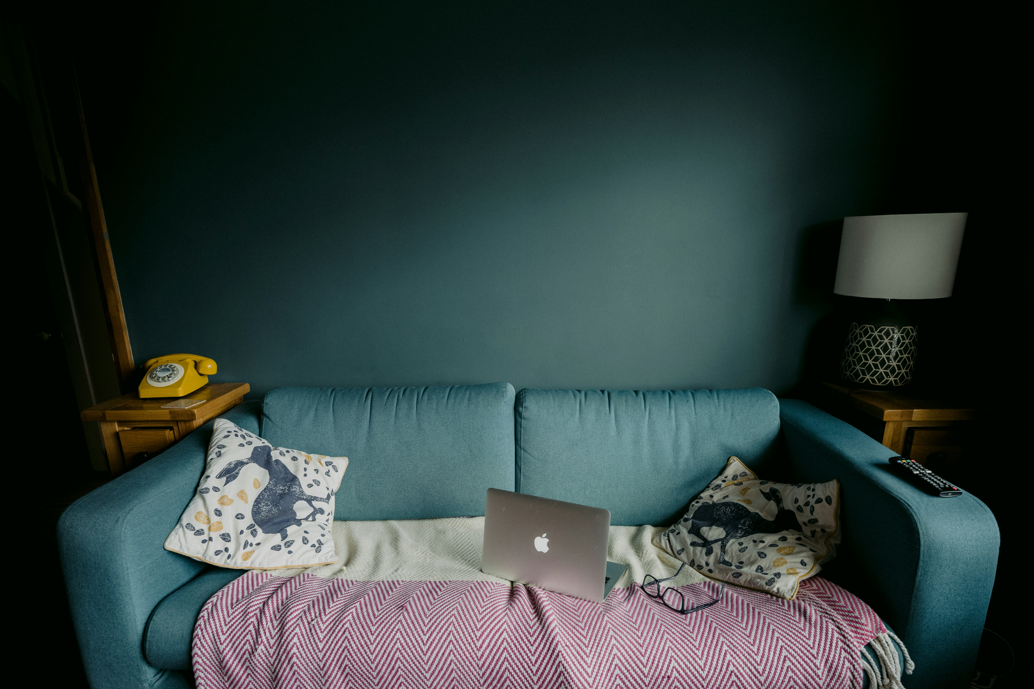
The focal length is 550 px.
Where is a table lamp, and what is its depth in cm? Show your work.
Position in the image: (887, 279)
Edge pixels: (862, 386), (918, 213)
Size in the image = sqrt((918 - 862)^2 + (386 - 213)^2) = 182 px
Physical size ≈ 48.8 cm
Depth = focal length * physical size / size in the image = 550 * 48.8 / 182 = 147.5 cm
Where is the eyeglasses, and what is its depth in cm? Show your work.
Position in the image: (673, 594)
Edge pixels: (639, 585), (712, 604)
Size in the image = sqrt((712 - 639)^2 + (604 - 585)^2) = 75 px
Physical size ≈ 16.9 cm
Depth = focal length * physical size / size in the image = 550 * 16.9 / 75 = 123.9 cm
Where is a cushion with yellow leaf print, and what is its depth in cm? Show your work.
Position in the image: (757, 531)
Edge pixels: (653, 541), (838, 527)
Size in the image = sqrt((838 - 653)^2 + (541 - 527)^2) = 186 px
Physical size ≈ 44.3 cm
Depth = focal length * physical size / size in the image = 550 * 44.3 / 186 = 131.0 cm
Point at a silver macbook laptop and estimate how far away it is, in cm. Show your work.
Position in the image: (548, 544)
Edge pixels: (485, 519), (621, 573)
Size in the image = sqrt((621 - 485)^2 + (573 - 519)^2) = 146 px
Physical size ≈ 32.9 cm
Depth = focal length * physical size / size in the image = 550 * 32.9 / 146 = 123.9 cm
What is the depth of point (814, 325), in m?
1.74
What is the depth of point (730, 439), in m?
1.53
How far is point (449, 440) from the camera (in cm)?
153.1
